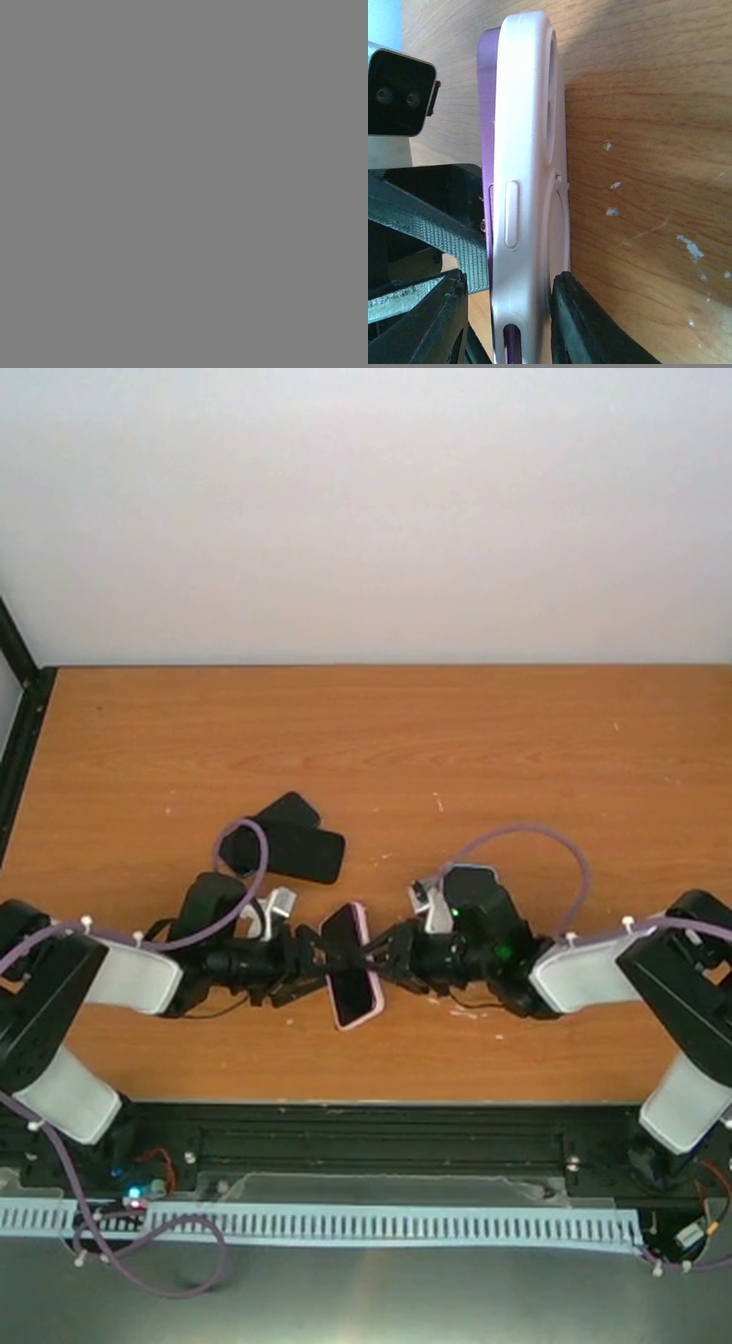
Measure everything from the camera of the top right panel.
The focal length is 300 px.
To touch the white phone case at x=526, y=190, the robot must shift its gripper zero centimetres right, four centimetres up and zero centimetres back.
